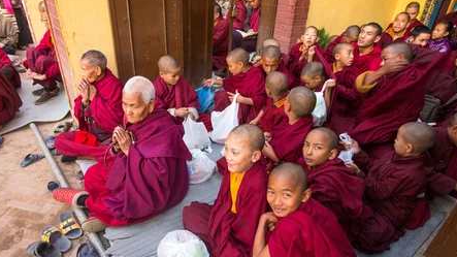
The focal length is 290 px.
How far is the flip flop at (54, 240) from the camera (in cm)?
296.9
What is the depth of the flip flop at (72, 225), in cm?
308.4
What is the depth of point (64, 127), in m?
4.855
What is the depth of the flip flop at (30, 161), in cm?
416.4
